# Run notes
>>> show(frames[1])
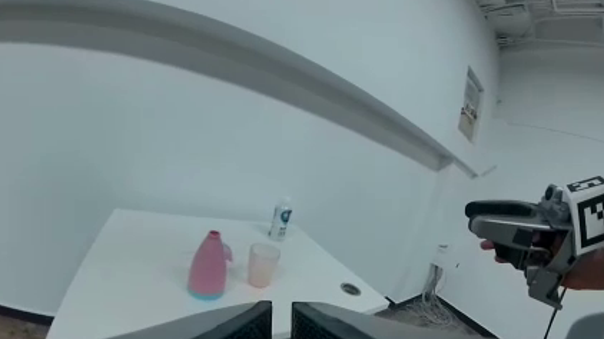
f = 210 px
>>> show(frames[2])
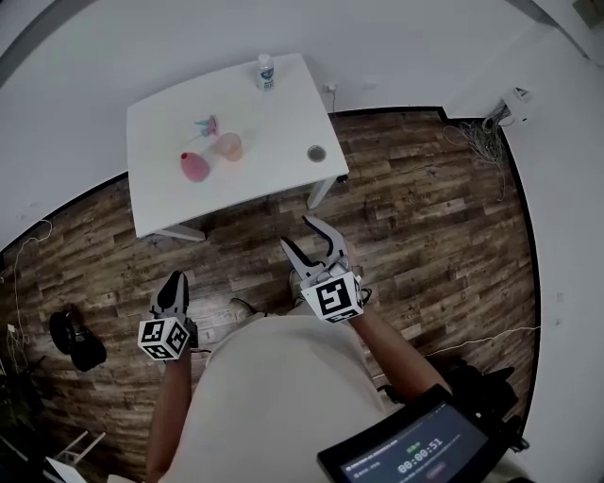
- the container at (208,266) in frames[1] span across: 3 inches
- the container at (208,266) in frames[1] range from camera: 17 inches
